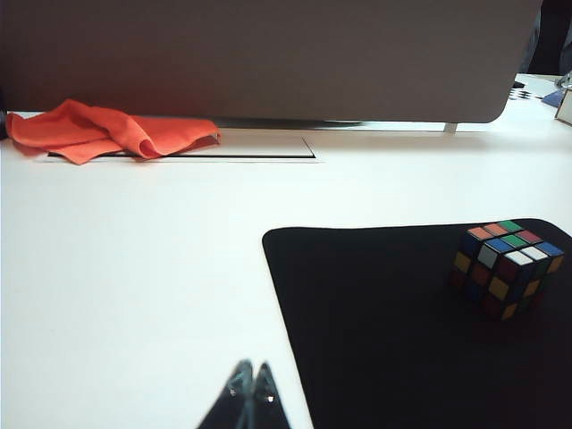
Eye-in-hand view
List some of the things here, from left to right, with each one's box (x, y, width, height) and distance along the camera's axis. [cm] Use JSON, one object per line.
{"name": "dark gray divider panel", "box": [0, 0, 541, 122], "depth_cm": 73.1}
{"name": "orange cloth", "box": [6, 99, 214, 65], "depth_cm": 60.1}
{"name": "black mouse pad", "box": [263, 219, 309, 210], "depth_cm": 31.5}
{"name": "rubik's cube", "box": [450, 221, 114, 99], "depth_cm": 32.4}

